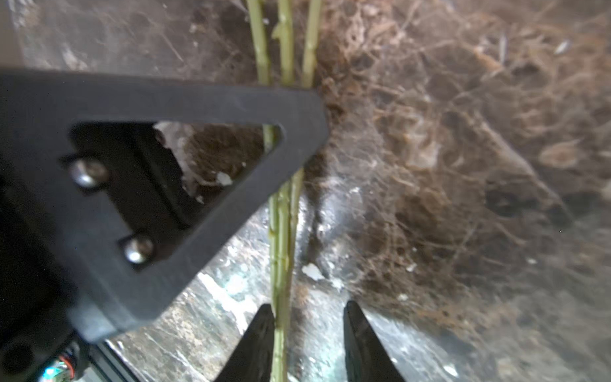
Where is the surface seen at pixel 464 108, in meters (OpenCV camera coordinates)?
(0.052, -0.025, 0.071)

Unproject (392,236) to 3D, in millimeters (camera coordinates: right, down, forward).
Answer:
(35, 17, 90)

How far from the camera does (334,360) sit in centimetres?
11.6

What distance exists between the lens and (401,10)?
0.072 meters

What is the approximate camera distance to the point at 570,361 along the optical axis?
75 millimetres

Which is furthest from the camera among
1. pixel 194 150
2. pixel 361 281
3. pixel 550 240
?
pixel 194 150

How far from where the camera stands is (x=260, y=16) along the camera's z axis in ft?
0.291

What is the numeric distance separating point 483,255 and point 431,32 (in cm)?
7.3

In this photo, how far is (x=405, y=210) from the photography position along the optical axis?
8.5cm

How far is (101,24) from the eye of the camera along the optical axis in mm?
128

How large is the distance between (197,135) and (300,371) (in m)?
0.135

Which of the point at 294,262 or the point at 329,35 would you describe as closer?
the point at 329,35

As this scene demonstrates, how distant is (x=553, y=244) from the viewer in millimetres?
70

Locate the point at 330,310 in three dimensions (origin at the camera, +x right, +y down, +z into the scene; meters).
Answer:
(0.012, 0.055, 0.110)

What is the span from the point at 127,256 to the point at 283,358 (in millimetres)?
99

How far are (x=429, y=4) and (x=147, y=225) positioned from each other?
107mm

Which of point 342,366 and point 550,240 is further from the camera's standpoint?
point 342,366

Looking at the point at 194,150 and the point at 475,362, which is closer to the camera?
the point at 475,362

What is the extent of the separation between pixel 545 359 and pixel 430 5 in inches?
4.70

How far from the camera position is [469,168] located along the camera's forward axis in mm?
74

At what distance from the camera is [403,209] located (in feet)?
0.281

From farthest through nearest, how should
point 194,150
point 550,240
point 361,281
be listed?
point 194,150 > point 361,281 > point 550,240

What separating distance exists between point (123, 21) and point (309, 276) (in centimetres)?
16.2
